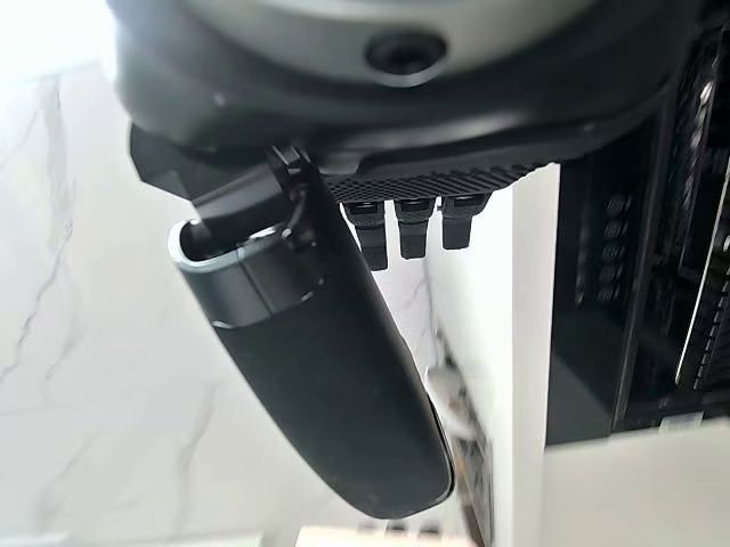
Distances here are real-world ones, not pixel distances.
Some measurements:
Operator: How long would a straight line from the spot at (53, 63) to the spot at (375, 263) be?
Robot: 0.866 m
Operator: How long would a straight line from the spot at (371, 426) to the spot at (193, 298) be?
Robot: 0.839 m
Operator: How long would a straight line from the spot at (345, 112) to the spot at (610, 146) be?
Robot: 0.352 m
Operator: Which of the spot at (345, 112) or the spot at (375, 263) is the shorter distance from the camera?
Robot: The spot at (345, 112)
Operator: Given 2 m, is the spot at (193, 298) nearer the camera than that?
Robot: Yes
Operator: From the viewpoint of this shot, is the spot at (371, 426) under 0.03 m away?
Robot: No
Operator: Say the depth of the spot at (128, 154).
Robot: 0.698 m
